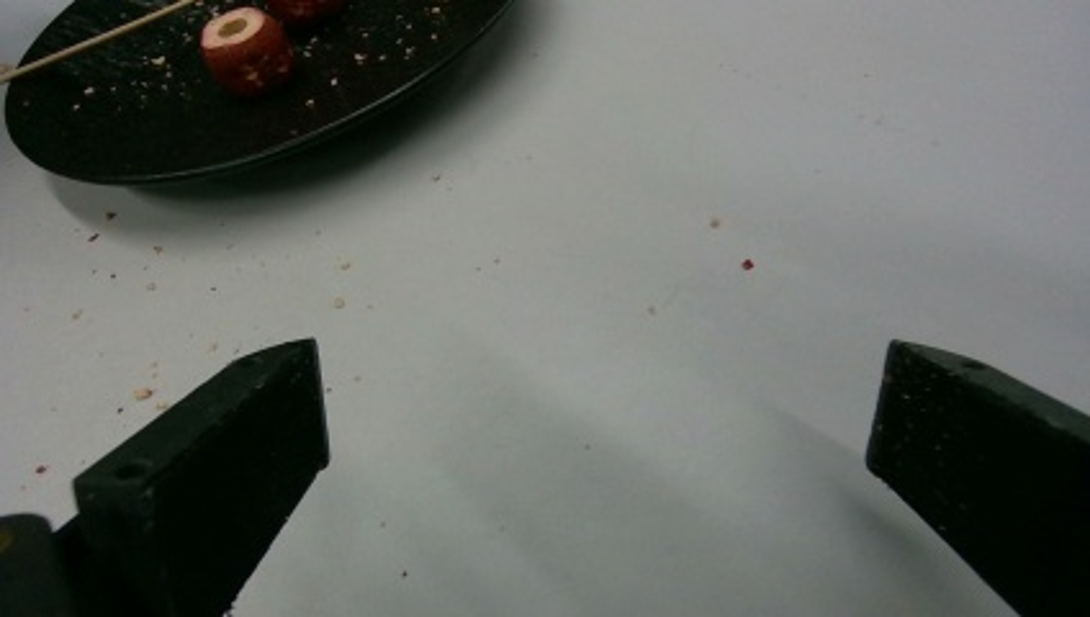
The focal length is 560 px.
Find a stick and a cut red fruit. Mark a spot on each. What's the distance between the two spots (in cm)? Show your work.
Stick: pixel (65, 52), depth ≈ 21.7 cm
Cut red fruit: pixel (248, 55), depth ≈ 18.9 cm
Offset in the image plane ≈ 8.8 cm
Depth offset = 21.7 − 18.9 = 2.8 cm
Straight-line distance = √(offset in the image plane² + depth offset²) = √(8.8² + 2.8²) = 9.2 cm
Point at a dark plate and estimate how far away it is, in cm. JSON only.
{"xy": [122, 116], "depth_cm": 20.1}
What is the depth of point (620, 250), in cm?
14.4
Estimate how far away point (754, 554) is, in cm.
10.1
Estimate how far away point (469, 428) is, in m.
0.124
